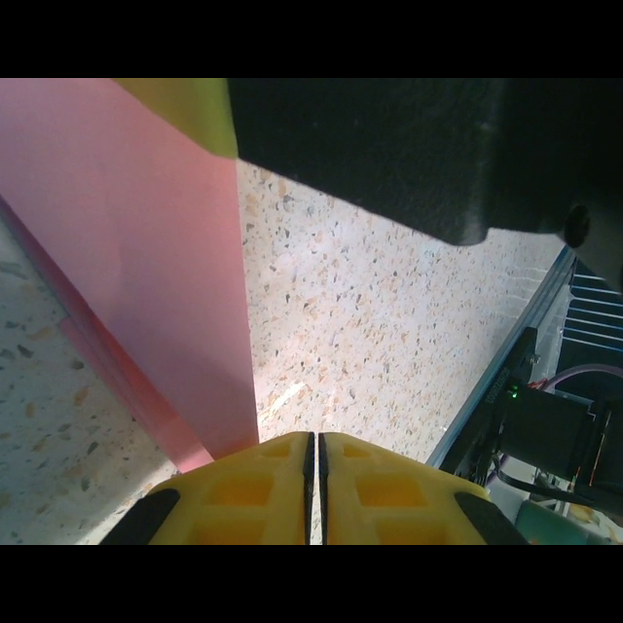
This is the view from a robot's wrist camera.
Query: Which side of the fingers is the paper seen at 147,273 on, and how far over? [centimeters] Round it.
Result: left 3
